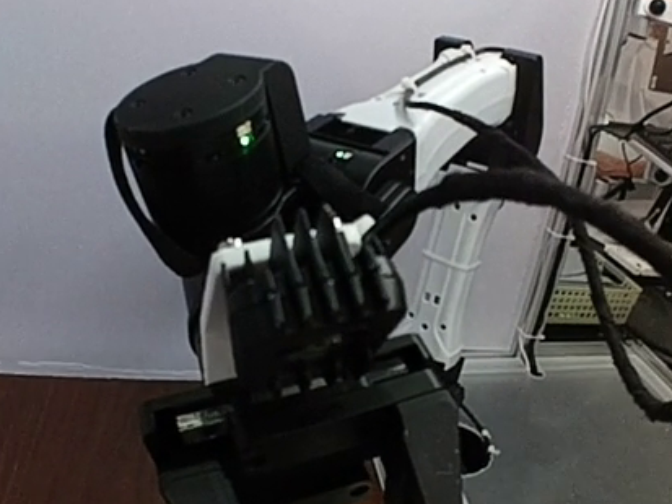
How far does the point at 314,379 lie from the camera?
0.16 meters

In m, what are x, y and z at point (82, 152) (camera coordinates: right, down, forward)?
(-0.315, -0.127, 0.627)

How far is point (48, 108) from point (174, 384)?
391 millimetres

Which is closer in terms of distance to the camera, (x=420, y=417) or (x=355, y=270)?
(x=355, y=270)

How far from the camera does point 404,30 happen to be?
0.63 meters

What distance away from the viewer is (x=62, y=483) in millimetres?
500

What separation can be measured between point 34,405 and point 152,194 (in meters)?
0.56

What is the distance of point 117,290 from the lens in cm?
69.9

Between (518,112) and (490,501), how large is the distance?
40.7cm

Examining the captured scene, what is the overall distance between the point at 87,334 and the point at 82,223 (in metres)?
0.16

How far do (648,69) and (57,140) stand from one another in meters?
0.80

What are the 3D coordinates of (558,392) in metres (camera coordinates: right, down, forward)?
(0.329, 0.207, 0.745)

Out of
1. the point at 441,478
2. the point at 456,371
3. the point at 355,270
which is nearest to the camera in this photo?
the point at 355,270

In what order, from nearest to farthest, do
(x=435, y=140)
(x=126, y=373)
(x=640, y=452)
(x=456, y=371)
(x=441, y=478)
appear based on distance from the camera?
(x=441, y=478), (x=435, y=140), (x=456, y=371), (x=640, y=452), (x=126, y=373)

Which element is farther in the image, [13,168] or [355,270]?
[13,168]

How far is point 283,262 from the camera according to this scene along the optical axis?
106mm

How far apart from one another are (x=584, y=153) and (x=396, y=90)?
0.45 meters

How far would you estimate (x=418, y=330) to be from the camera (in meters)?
0.53

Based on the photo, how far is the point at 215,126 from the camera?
17.5 cm

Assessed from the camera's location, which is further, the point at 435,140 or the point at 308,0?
the point at 308,0

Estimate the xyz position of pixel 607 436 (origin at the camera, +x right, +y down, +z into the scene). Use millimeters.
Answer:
(370, 251, 655)

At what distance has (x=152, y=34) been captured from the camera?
591 millimetres

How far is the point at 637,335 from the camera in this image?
94.2cm
